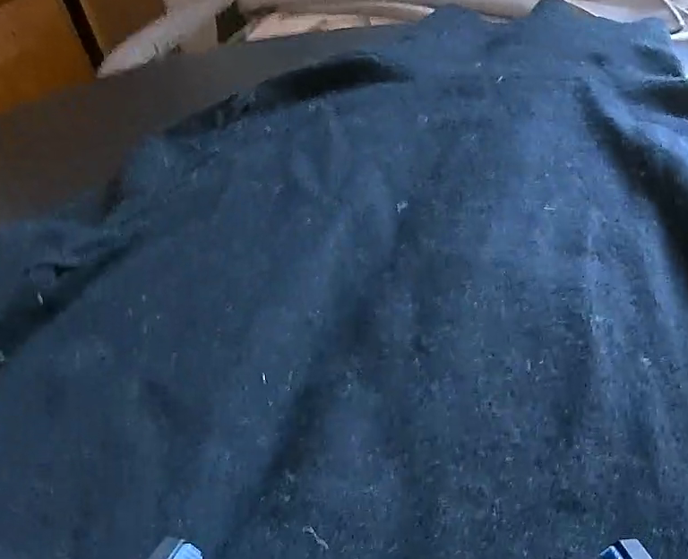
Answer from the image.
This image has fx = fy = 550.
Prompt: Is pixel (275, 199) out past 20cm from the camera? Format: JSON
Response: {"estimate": true}

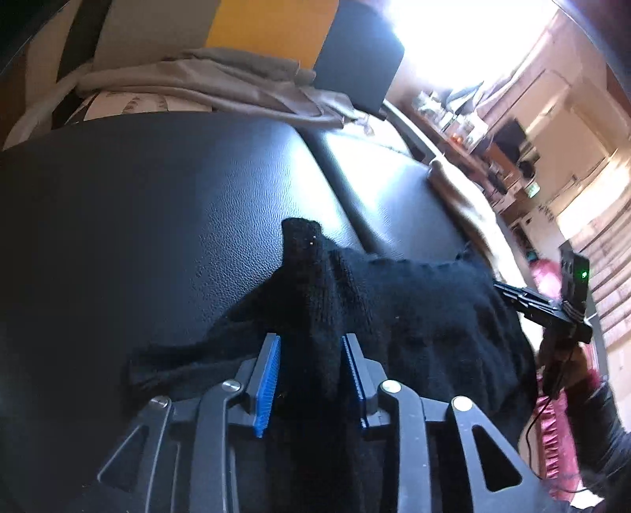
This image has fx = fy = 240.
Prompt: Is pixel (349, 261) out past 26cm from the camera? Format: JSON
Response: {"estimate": false}

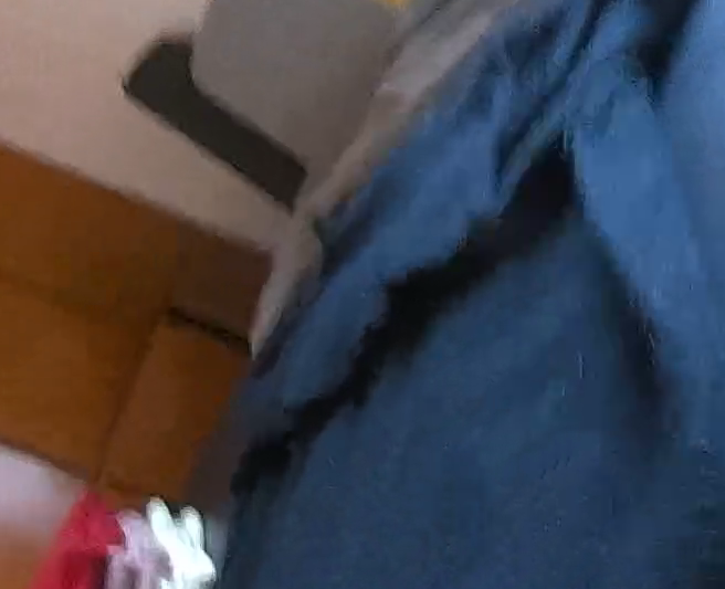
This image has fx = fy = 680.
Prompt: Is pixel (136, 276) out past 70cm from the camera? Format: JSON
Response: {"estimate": true}

